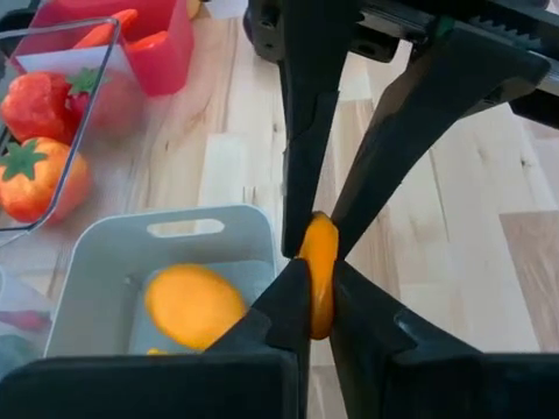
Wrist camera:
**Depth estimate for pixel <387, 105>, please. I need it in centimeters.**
12.6

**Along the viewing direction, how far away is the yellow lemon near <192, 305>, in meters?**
0.251

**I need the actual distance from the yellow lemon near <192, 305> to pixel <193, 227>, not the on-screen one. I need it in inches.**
2.5

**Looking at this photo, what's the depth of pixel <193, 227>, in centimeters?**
29.0

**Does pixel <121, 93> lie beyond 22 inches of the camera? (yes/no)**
no

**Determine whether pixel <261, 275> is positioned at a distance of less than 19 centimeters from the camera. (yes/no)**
no

